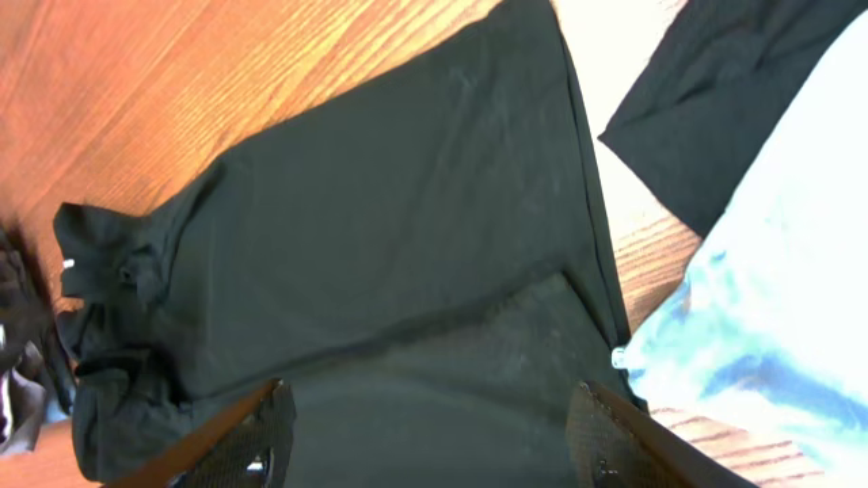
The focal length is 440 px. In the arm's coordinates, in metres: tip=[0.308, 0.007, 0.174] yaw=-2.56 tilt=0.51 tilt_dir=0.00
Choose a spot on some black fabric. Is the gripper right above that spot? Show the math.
Black fabric: pixel (739, 52)
Spot straight below the gripper: (562, 259)
Error right in the image ≈ 0.075 m
Error up in the image ≈ 0.105 m
Image right, in the arm's axes = (cos(yaw), sin(yaw)) = (cos(-2.56), sin(-2.56)) = (-0.836, -0.549)
Image up, in the arm's axes = (-sin(yaw), cos(yaw)) = (0.549, -0.836)
Move = error right · image right + error up · image up = 0.075 · (-0.836, -0.549) + 0.105 · (0.549, -0.836) = (-0.005, -0.129) m
Target = tip + move = (0.308, 0.007) + (-0.005, -0.129) = (0.303, -0.122) m
Distance to move = √((-0.005)² + (-0.129)²) = 0.129 m
Lined up (within 0.02 m)? 0.129 ≥ 0.02, so no
